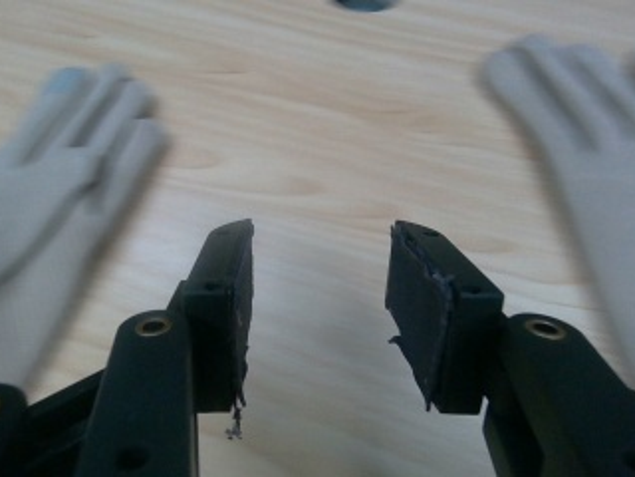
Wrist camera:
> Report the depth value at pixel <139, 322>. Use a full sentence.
The z-distance from the camera to pixel <139, 322> is 7.0 centimetres.
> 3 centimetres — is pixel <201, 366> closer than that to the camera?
No
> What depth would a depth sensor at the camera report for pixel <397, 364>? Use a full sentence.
The distance from the camera to pixel <397, 364> is 15.9 centimetres.
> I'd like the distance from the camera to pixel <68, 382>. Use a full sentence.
The picture puts pixel <68, 382> at a depth of 14.7 centimetres.
